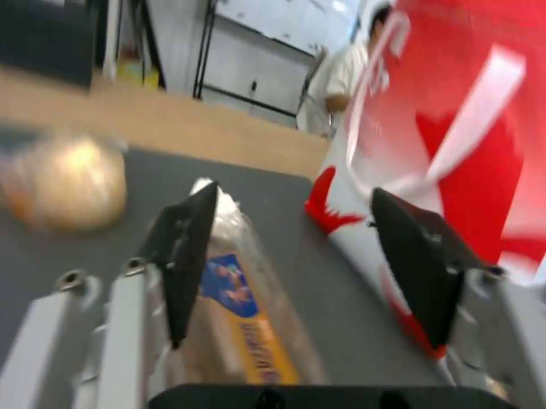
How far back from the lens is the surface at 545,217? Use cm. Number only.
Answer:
22.7
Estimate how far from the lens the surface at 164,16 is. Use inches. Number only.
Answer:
104.8
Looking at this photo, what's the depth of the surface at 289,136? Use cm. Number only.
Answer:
75.0
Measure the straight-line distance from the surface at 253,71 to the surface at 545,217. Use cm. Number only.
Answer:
342.7
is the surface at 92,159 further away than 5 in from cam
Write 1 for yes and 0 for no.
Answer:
1
